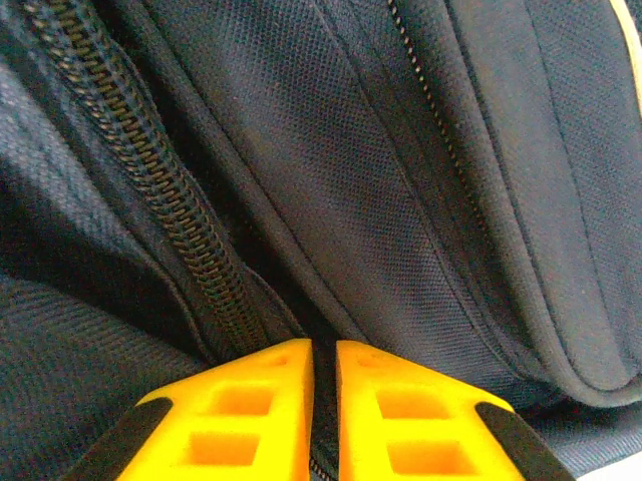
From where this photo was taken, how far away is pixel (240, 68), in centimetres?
7.8 cm.
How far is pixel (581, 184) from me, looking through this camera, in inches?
3.7 in.
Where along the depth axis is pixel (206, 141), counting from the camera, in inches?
3.3 in.
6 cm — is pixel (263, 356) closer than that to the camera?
Nope.
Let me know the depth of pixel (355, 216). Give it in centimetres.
9.5 cm.
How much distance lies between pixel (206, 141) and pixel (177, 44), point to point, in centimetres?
1.9 cm.
